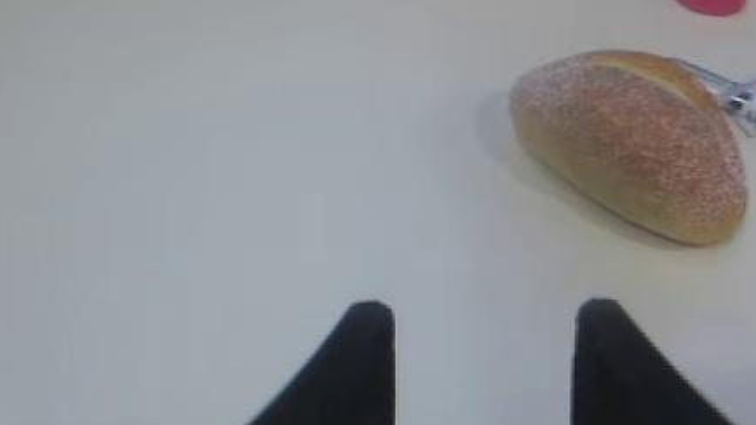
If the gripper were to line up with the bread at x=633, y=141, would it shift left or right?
The bread at x=633, y=141 is positioned to the gripper's right.
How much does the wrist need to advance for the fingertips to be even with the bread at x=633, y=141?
The forward distance from the fingertips along the gripper's pointing direction to the bread at x=633, y=141 is 23.0 cm.
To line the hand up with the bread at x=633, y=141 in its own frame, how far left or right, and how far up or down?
The alignment correction needed for the bread at x=633, y=141 in the gripper frame is 6.5 cm right and 5.7 cm down.
